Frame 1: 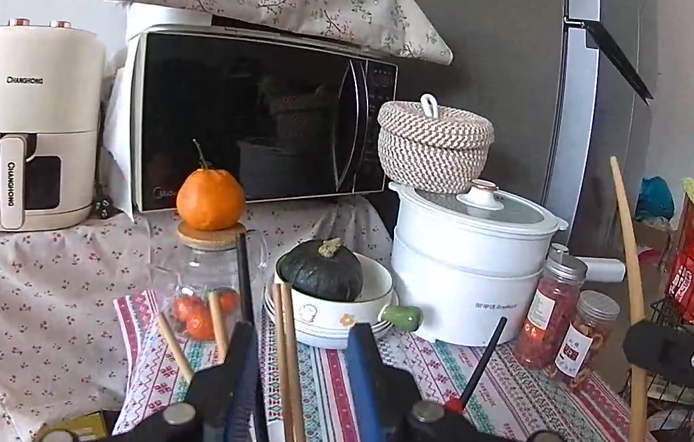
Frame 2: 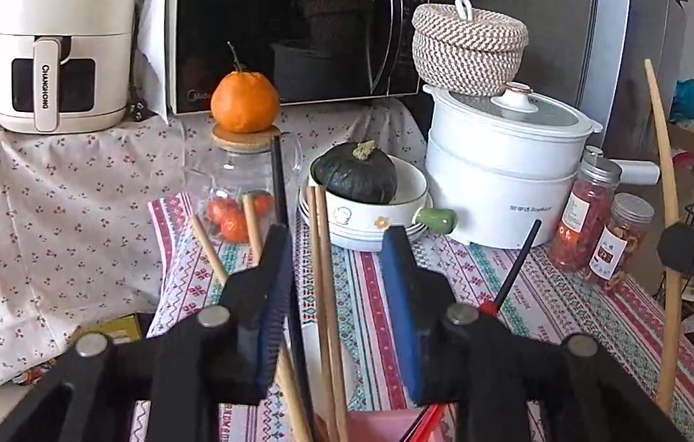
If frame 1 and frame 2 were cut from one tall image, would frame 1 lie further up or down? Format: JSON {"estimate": "up"}
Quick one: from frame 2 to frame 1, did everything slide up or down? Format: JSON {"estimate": "down"}
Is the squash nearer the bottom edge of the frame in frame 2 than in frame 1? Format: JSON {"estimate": "no"}
